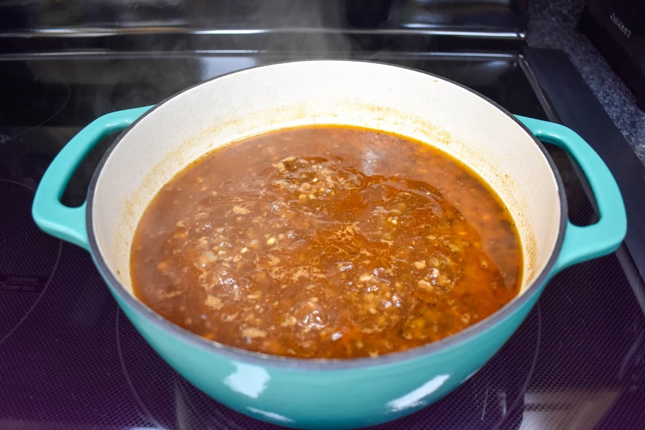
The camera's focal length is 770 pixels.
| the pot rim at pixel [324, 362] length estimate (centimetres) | 23.6 |
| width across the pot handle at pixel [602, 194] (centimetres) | 3.7 |
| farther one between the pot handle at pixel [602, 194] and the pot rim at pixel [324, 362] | pot handle |
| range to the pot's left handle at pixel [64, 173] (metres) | 0.497 |
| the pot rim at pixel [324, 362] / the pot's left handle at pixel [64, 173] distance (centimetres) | 22.6 |
